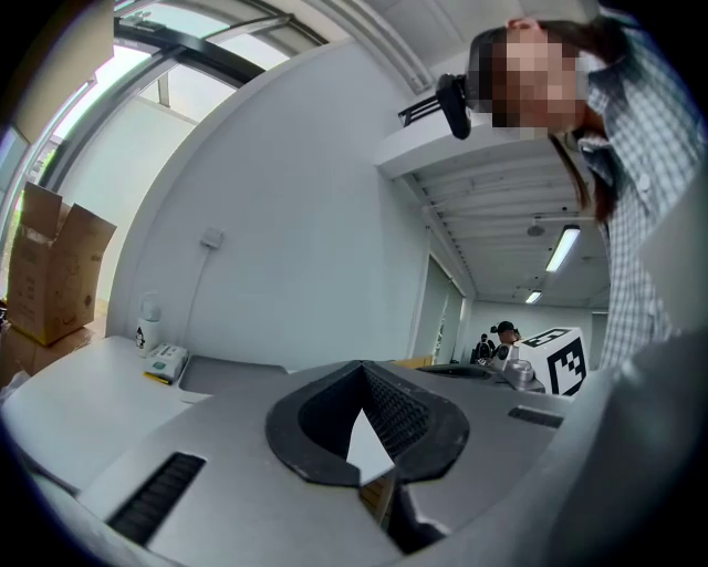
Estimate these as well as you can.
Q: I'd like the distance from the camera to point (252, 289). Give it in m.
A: 0.737 m.
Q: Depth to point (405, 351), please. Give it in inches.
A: 70.1 in.
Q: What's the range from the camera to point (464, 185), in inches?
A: 58.7 in.
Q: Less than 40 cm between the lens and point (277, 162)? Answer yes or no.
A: No.
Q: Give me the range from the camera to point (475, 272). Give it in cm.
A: 334.3 cm.
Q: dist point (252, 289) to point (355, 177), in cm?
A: 107.4 cm.
